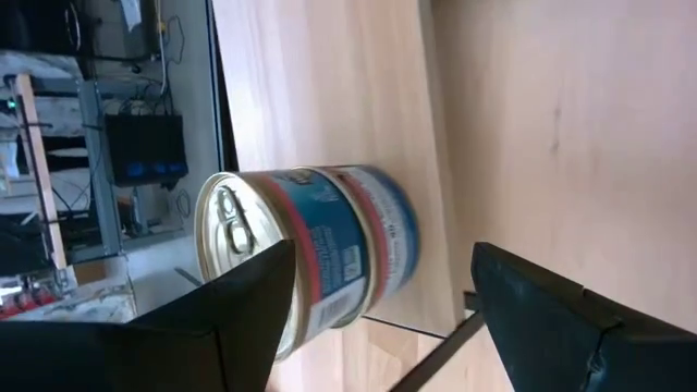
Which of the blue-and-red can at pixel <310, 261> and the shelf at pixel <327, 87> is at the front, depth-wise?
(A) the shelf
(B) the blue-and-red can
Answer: B
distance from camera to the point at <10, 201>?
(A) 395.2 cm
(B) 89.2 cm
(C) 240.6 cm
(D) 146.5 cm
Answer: C
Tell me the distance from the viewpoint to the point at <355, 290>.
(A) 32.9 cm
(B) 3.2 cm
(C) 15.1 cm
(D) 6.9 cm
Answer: C
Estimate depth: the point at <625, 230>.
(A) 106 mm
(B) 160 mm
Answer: B
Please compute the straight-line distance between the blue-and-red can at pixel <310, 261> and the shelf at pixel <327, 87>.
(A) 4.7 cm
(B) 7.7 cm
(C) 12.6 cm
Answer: C
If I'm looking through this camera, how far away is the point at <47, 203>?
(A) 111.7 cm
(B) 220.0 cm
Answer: B
